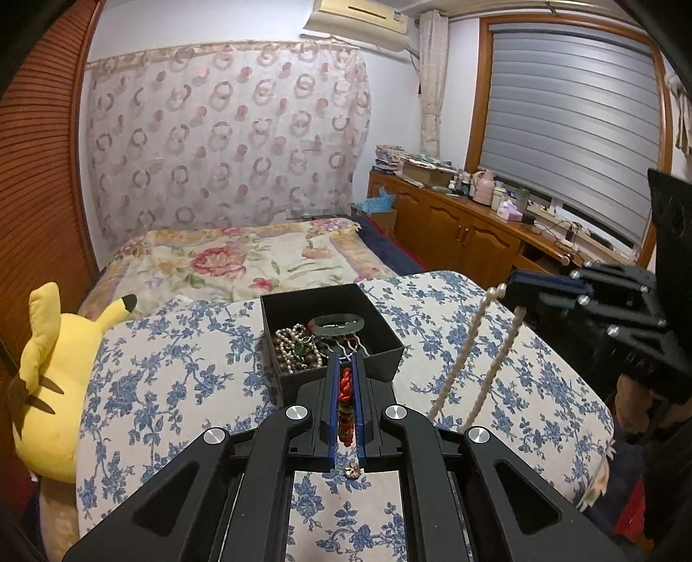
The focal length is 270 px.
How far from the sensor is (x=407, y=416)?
0.08 metres

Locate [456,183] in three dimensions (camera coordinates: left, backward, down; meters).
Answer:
(-0.830, -1.743, -0.828)

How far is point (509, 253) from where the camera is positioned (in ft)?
4.02

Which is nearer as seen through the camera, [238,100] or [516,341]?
[516,341]

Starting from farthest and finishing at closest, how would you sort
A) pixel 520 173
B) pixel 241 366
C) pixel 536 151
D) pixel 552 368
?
pixel 520 173, pixel 536 151, pixel 552 368, pixel 241 366

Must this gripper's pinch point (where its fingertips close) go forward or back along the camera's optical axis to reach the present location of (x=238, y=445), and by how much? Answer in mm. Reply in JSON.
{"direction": "back", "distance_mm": 62}

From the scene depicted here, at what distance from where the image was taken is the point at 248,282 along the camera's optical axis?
932 millimetres

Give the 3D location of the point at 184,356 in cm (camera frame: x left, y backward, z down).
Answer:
(20.3, -28.4, 7.8)

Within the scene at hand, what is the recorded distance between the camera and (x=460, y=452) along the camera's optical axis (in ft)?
0.21

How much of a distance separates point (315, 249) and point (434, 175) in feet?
3.57

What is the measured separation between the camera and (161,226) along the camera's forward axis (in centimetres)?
166.6

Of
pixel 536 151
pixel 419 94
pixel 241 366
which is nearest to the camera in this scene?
pixel 241 366

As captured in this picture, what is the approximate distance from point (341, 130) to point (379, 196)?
672mm

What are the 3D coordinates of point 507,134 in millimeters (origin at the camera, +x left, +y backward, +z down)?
(-1176, -1415, -1165)

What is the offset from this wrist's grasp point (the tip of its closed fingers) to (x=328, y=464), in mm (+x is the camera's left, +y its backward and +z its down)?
(5, 63, 16)

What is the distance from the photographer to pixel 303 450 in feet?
0.22

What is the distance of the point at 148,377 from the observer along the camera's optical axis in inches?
9.63

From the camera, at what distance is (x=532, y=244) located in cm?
109.1

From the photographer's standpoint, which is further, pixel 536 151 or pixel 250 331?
pixel 536 151

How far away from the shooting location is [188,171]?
157.2 centimetres

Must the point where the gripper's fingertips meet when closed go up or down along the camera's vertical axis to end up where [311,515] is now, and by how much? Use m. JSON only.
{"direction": "down", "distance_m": 0.148}

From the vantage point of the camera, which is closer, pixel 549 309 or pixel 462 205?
pixel 549 309

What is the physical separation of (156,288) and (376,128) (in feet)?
6.99

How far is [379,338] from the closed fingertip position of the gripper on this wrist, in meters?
0.18

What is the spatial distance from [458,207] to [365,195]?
1077mm

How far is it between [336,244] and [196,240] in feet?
2.39

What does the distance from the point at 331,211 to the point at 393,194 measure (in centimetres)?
57.8
